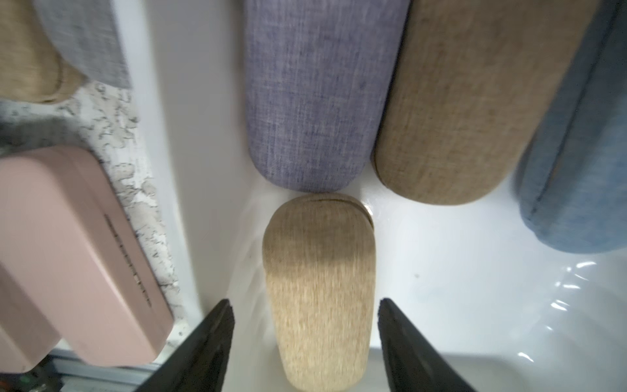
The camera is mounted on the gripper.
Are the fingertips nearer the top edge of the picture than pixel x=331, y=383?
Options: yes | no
yes
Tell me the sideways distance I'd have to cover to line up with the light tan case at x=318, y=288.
right 0.6 cm
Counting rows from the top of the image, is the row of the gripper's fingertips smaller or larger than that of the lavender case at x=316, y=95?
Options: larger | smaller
larger
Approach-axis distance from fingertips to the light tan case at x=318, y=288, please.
2.3 cm
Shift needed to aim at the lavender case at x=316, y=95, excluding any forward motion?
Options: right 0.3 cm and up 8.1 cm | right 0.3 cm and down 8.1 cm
right 0.3 cm and up 8.1 cm
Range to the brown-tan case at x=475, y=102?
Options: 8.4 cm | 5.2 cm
8.4 cm
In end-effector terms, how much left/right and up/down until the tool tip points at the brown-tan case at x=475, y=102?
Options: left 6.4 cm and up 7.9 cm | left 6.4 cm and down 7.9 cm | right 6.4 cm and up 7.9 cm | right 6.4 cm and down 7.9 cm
right 6.4 cm and up 7.9 cm
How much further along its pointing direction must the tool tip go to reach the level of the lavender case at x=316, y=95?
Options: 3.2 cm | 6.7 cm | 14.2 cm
3.2 cm
